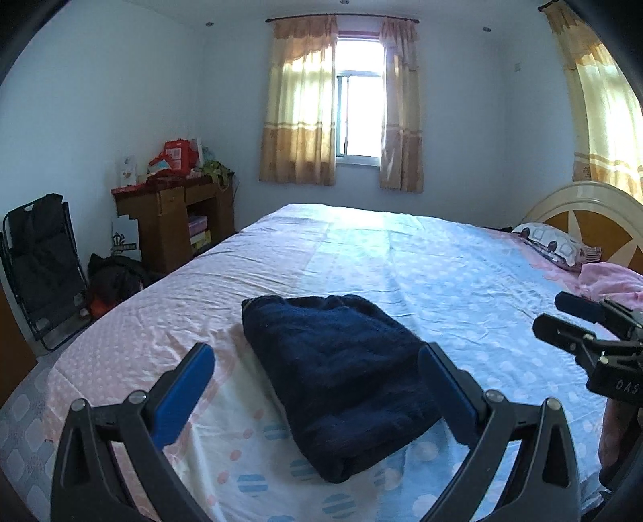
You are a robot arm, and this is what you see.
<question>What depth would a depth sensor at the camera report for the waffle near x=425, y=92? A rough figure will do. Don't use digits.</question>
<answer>not in this picture</answer>
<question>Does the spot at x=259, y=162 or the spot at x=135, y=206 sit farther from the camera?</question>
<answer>the spot at x=259, y=162</answer>
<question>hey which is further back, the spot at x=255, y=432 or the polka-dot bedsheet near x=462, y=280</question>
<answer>the polka-dot bedsheet near x=462, y=280</answer>
